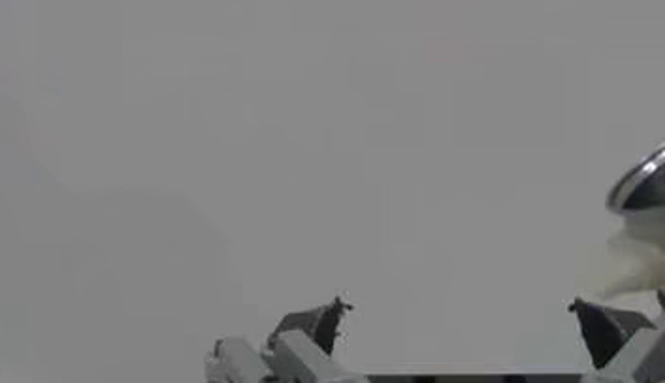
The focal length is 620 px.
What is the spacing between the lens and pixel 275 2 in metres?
0.593

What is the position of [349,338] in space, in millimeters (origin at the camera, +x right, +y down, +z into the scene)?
(19, 147, 634)

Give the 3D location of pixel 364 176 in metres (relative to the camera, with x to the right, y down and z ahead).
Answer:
(0.033, -0.015, 0.604)

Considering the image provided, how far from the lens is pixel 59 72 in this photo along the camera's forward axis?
0.640 metres

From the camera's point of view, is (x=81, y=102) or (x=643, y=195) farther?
(x=81, y=102)

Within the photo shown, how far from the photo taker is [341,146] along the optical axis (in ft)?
1.978

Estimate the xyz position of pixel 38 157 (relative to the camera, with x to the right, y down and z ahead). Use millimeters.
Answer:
(-285, -34, 657)

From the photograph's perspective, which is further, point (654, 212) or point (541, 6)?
point (541, 6)

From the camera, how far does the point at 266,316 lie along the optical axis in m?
0.639

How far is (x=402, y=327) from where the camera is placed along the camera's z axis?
2.045ft

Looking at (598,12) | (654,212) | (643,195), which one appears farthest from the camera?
(598,12)

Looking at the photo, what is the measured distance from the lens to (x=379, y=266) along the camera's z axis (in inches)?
24.22

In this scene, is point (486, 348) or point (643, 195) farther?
point (486, 348)

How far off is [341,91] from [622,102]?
0.267 metres

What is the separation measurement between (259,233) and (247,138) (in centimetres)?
9.3

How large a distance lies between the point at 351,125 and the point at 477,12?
0.160 m

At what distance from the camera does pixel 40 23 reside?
63.6 centimetres

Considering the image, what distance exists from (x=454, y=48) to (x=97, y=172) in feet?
1.216

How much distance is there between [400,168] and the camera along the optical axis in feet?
1.959

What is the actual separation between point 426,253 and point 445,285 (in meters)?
0.037

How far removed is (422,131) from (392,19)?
0.355 feet

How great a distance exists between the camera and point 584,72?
0.552 m

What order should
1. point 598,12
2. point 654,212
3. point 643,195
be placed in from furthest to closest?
1. point 598,12
2. point 643,195
3. point 654,212
